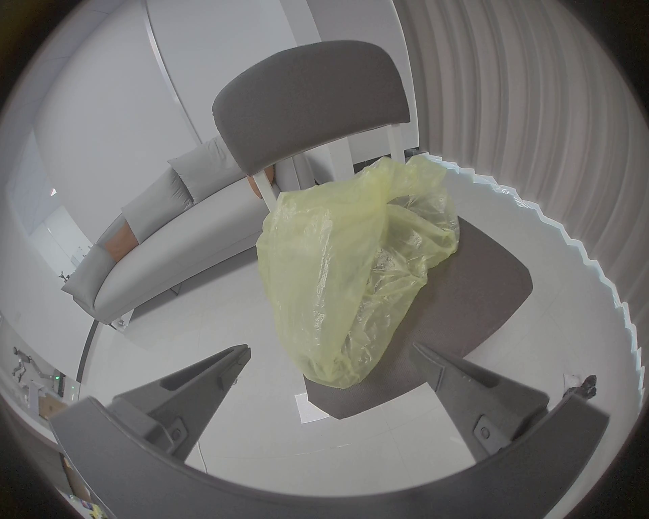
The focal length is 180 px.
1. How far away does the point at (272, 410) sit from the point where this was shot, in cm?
50.6
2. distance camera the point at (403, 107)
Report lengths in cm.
28.3
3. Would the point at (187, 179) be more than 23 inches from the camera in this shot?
yes
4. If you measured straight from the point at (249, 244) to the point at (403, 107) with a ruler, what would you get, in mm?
971
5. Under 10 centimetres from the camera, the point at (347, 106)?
no
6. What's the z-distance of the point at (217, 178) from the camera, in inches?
41.6
